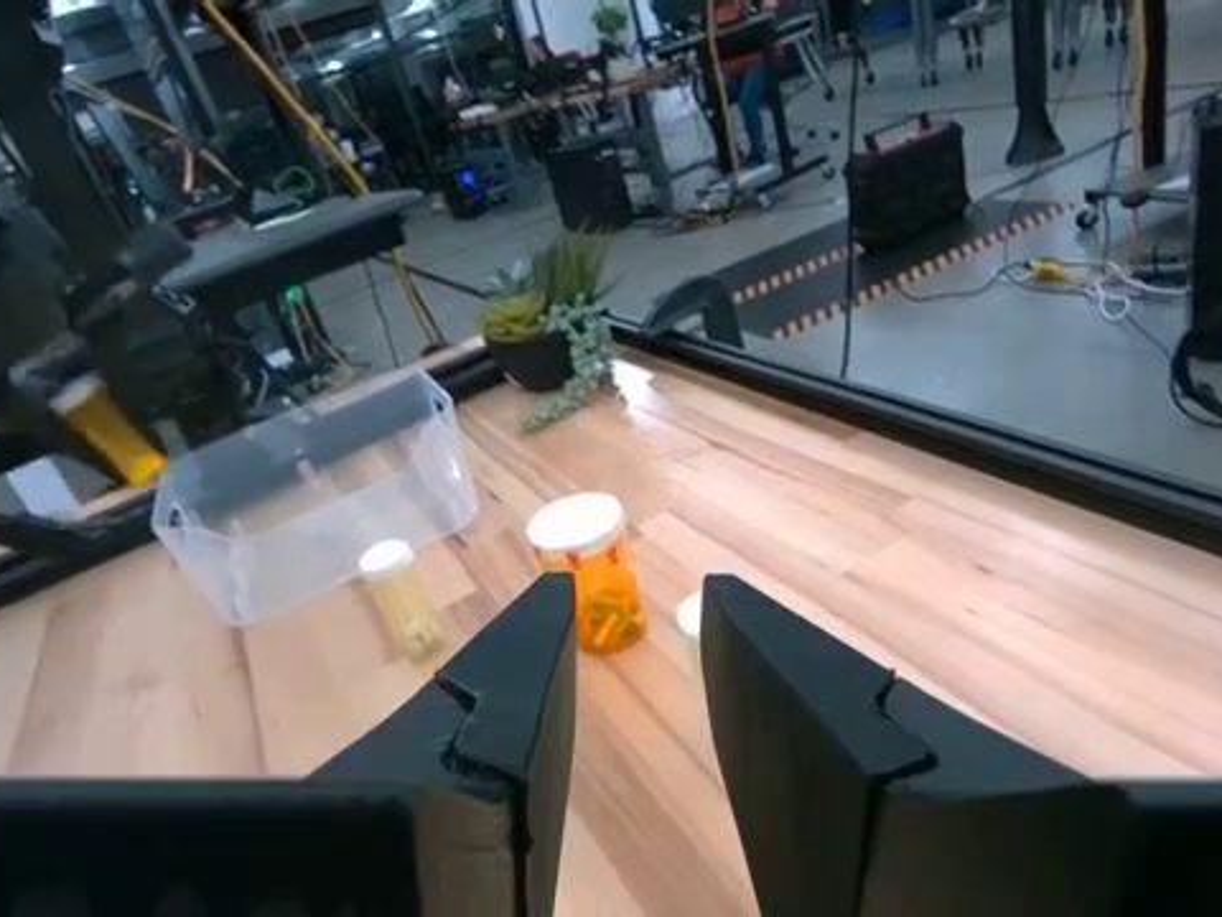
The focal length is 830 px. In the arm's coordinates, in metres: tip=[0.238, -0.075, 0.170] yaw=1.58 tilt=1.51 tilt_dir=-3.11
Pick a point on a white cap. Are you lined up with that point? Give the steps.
White cap: at (579, 523)
Spot straight below the gripper: below the picture
Error right in the picture ~ -0.042 m
Error up in the picture ~ 0.249 m
Picture right, in the arm's axes = (cos(yaw), sin(yaw)) = (cos(1.58), sin(1.58)) = (-0.009, 1.000)
Picture up, in the arm's axes = (-sin(yaw), cos(yaw)) = (-1.000, -0.009)
Move = error right * picture right + error up * picture up = -0.042 * (-0.009, 1.000) + 0.249 * (-1.000, -0.009) = (-0.249, -0.044) m
Goal = tip + move = (0.238, -0.075) + (-0.249, -0.044) = (-0.011, -0.119) m
Length of the move = sqrt((-0.249)**2 + (-0.044)**2) = 0.253 m
Lined up (within 0.02 m)? 0.253 >= 0.02, so no
